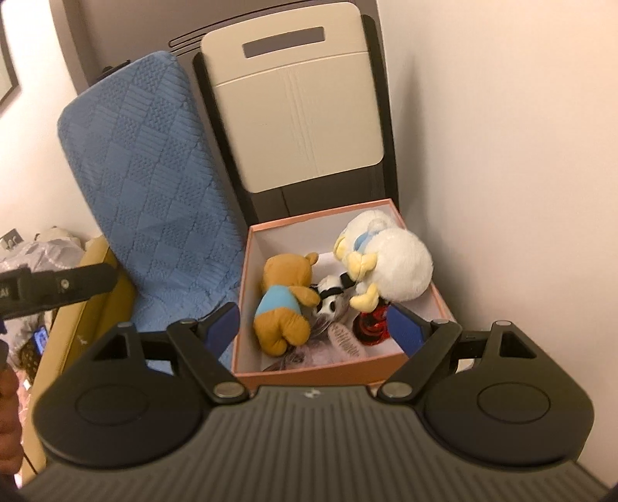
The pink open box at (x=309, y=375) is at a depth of 32.6 centimeters.
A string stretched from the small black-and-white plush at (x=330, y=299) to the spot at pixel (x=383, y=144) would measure 32.0 centimeters.
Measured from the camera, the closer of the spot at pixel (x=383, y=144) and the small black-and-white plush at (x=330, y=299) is the small black-and-white plush at (x=330, y=299).
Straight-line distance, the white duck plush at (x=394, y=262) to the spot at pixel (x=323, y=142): 30.6 centimeters.
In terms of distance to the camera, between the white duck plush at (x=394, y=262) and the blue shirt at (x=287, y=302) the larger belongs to the blue shirt.
